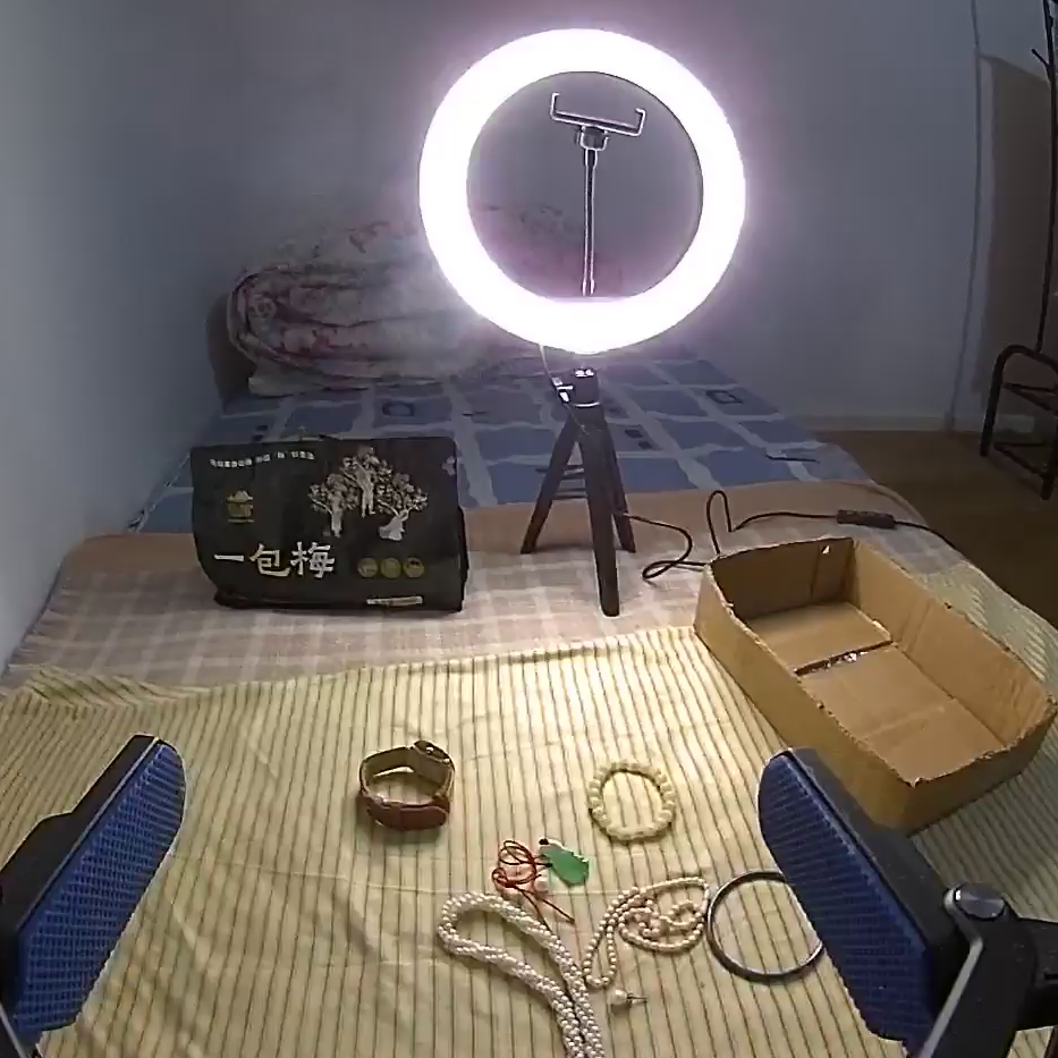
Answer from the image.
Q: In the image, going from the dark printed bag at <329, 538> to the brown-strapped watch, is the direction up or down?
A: down
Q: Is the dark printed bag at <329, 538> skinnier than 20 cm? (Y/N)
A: Y
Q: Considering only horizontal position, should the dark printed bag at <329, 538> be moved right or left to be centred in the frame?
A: right
